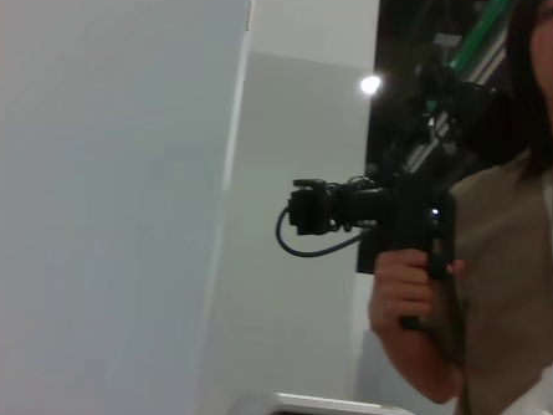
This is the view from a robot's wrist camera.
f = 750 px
Let me know the depth of the point at (397, 46). (Unit: metres) Round it. Number only.

5.2

How far away does the point at (336, 379) sit from the point where this was shot, in metres? Round it. Number only.

1.7

Tell me the distance between the camera and the point at (40, 334). (Unit: metres) Round it. Number only.

0.7

